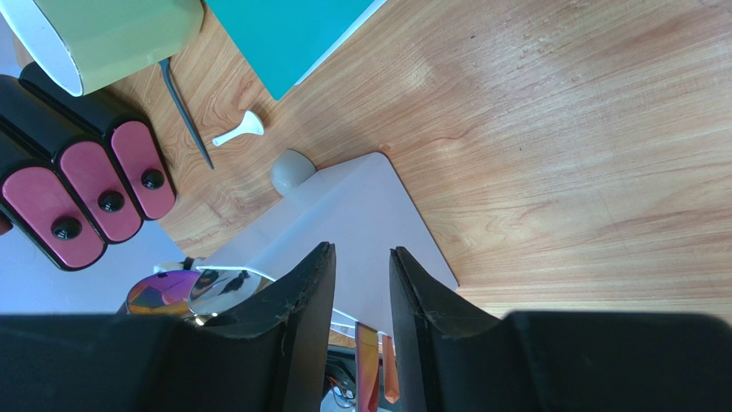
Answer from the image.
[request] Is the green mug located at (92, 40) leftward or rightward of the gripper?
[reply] Left.
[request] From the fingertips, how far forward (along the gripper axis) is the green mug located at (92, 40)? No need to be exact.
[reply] Roughly 0.15 metres.
